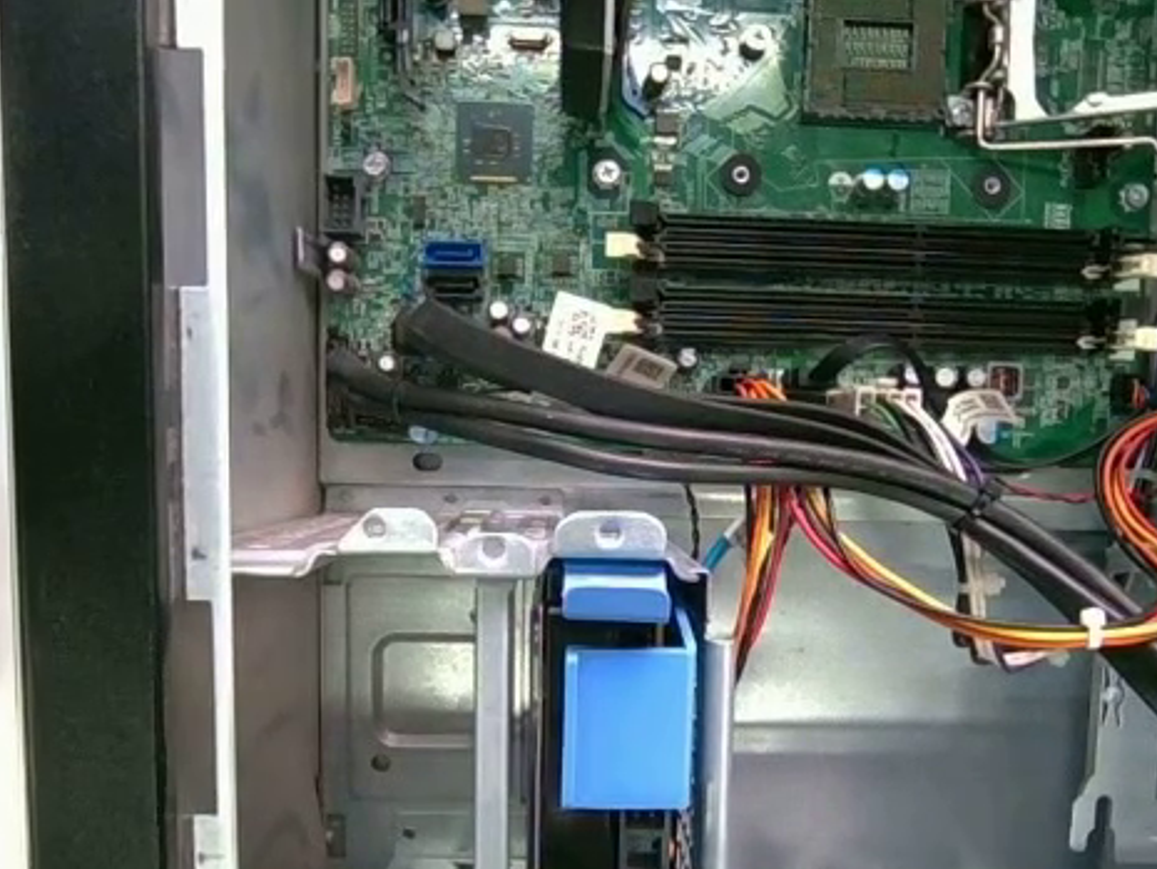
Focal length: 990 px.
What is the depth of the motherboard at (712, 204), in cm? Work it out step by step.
Actual size ~ 24.2 cm
Endpoints: (327, 204), (1150, 204)
Apparent size = 1150 - 327 = 823 px
Depth = focal length * actual size / apparent size = 990 * 24.2 / 823 = 29.1 cm
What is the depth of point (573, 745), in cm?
15.7
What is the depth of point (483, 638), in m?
0.159
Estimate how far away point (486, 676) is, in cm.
15.9
